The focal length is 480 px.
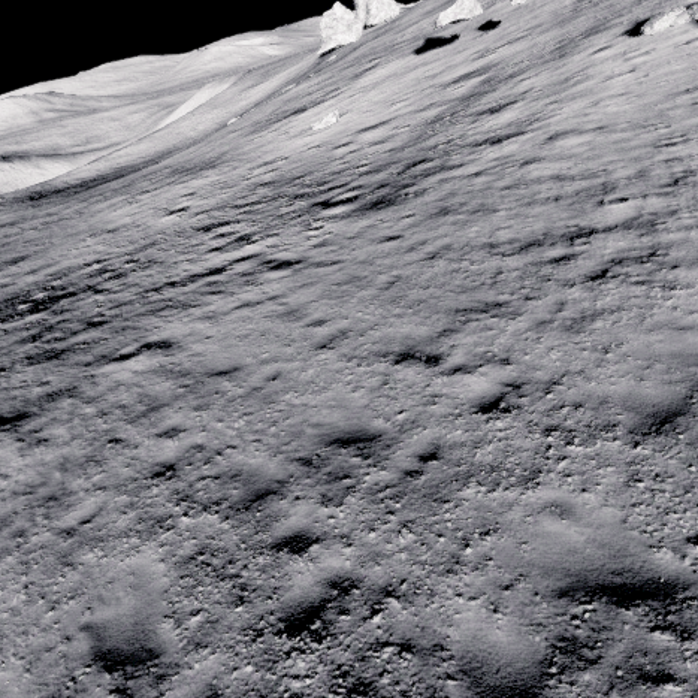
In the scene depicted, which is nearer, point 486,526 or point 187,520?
point 486,526

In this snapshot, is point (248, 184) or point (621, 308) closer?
point (621, 308)

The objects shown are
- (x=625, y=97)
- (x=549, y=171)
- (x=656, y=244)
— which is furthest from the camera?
(x=625, y=97)

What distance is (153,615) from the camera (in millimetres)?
6455

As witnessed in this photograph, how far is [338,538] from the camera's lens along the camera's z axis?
6648mm

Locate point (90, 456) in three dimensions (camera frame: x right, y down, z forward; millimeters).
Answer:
(-5259, 2141, 9675)

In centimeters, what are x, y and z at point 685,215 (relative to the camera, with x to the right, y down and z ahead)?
(721, -291, 1045)

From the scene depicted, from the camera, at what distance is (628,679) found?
4.69m

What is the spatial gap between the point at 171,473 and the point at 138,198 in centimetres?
2971

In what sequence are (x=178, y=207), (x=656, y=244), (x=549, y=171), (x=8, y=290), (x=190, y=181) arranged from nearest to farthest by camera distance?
(x=656, y=244), (x=549, y=171), (x=8, y=290), (x=178, y=207), (x=190, y=181)

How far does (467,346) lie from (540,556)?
424 centimetres

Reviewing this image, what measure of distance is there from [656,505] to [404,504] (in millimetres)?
2954

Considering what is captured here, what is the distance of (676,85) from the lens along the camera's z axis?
15656mm

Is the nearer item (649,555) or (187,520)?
(649,555)

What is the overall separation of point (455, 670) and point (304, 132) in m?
30.9

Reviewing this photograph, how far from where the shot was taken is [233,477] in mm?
8115

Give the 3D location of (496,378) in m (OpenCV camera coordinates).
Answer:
(2.48, 0.46, 8.30)

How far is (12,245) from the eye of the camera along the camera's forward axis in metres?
31.9

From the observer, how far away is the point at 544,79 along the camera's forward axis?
20.7m

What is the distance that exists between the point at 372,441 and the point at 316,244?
9.37 m

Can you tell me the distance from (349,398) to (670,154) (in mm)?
11170

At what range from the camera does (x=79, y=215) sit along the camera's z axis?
112ft

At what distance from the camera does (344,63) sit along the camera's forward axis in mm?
44911
